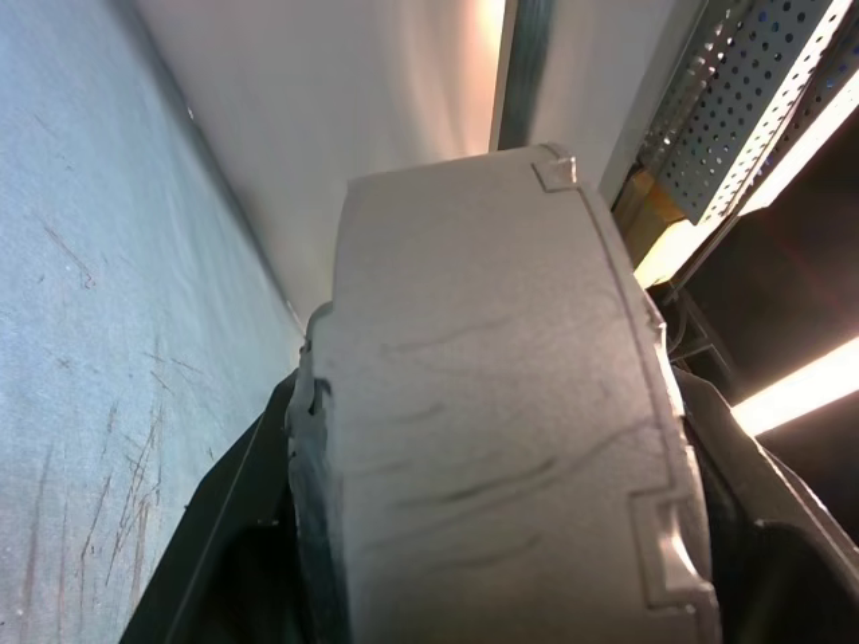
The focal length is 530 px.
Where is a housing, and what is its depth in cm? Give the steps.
Pixel: (497, 417)
Opposite edges: (288, 445), (677, 386)
Size in the image = √((677 − 288)² + (445 − 386)²) = 393 px
True size ≈ 4.9 cm
Depth = focal length × true size / size in the image = 530 × 4.9 / 393 = 6.6 cm
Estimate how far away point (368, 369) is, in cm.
6.3
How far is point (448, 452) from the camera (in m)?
0.060
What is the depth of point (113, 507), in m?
0.164
